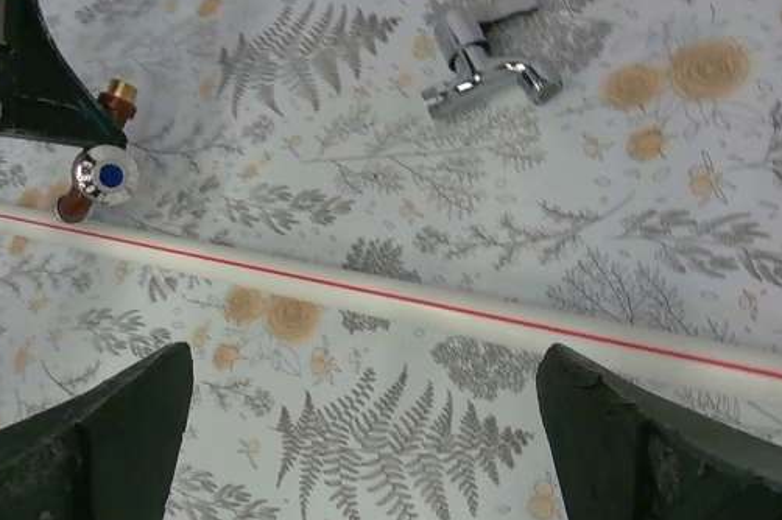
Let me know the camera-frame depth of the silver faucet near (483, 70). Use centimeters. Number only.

37.4

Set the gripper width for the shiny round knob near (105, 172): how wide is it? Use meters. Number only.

0.042

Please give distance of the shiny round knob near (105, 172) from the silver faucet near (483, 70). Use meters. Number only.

0.263

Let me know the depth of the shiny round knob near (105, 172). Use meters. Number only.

0.420

